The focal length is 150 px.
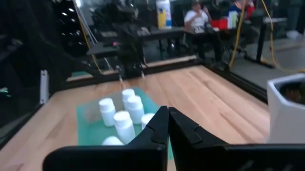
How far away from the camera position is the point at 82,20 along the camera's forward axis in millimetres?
3282

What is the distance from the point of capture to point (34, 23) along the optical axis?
1.959 ft

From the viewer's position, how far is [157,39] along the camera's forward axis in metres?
1.226

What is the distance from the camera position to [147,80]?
0.710 metres

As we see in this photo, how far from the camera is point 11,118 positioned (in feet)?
1.744

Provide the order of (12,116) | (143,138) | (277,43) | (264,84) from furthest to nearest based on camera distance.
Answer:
(277,43) → (264,84) → (12,116) → (143,138)

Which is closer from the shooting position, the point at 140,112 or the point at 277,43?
the point at 140,112

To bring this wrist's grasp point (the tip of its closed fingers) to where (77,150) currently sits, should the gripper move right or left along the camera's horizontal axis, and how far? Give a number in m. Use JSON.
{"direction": "left", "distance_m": 0.028}

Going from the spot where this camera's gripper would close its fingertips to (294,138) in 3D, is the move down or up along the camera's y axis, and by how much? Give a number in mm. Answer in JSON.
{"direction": "down", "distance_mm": 56}

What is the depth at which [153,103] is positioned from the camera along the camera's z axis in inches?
14.75

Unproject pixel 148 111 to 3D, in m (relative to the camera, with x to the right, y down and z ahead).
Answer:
(-0.017, 0.065, 0.400)

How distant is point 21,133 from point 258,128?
2.107ft

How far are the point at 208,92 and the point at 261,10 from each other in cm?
313.9

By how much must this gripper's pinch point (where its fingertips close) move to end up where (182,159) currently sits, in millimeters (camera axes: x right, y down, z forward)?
(2, 15, -40)

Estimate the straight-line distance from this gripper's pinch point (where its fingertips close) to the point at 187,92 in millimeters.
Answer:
460

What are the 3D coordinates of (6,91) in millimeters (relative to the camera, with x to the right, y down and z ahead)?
(-680, 22, 692)

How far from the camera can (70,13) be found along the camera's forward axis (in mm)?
3196

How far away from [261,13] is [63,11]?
385.2 centimetres

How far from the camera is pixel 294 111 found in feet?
0.659

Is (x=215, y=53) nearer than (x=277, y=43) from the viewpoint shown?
Yes

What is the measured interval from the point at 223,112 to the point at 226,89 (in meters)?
0.147

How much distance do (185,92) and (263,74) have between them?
8.741ft

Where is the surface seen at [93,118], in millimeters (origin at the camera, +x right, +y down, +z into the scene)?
(-185, 99, 458)

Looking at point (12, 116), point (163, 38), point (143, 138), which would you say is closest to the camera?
point (143, 138)

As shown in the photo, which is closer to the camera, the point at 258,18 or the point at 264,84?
the point at 264,84

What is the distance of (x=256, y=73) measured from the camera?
8.647ft

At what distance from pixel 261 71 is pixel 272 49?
1.276 metres
